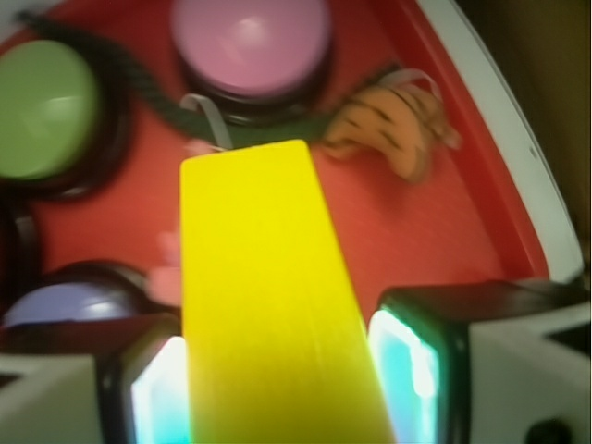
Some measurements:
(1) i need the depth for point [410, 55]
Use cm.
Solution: 16.3
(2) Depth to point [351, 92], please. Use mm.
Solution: 155
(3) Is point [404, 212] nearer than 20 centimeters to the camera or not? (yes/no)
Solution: Yes.
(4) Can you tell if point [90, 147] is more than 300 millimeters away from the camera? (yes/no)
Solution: No.
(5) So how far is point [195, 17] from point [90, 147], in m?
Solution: 0.081
